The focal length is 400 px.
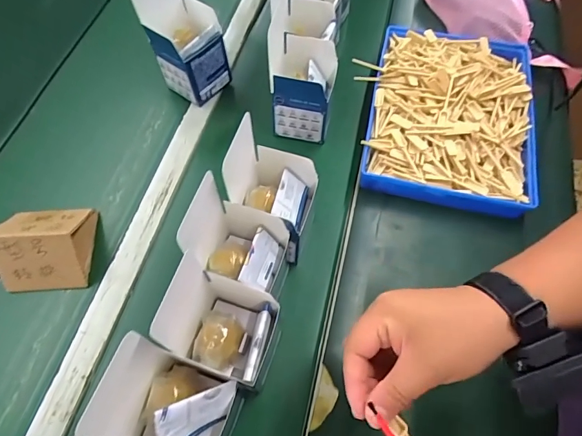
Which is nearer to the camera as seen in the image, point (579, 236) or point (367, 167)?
point (579, 236)

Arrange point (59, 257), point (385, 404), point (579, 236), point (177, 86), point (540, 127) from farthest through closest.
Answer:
point (540, 127) > point (177, 86) > point (59, 257) > point (579, 236) > point (385, 404)

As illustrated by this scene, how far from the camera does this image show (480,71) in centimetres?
61.3

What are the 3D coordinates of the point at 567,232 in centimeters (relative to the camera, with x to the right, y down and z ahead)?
(22.1, 1.2, 32.5)

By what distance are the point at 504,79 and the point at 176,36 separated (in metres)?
0.501

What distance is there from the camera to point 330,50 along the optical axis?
56.1cm

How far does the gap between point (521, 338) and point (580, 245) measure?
9.2 centimetres

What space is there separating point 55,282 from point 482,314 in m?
0.490

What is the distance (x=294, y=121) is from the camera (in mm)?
594

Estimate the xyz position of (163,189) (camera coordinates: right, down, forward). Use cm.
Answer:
(-18.9, -4.2, 58.8)

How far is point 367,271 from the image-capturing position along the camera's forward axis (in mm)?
526

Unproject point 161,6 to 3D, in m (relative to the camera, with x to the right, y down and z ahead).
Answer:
(-0.189, -0.309, 0.580)

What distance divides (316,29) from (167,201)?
0.359 metres

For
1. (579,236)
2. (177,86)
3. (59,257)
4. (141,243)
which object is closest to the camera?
(579,236)

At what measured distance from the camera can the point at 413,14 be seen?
831 mm

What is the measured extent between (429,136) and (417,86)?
0.090m

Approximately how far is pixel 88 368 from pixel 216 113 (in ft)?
1.446

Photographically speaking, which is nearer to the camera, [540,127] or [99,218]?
[99,218]

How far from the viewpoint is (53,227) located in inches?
19.32

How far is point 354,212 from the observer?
1.860 ft

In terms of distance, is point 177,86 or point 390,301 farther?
point 177,86

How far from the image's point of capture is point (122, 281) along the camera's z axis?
51.0 cm

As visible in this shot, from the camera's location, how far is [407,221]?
56.6 centimetres
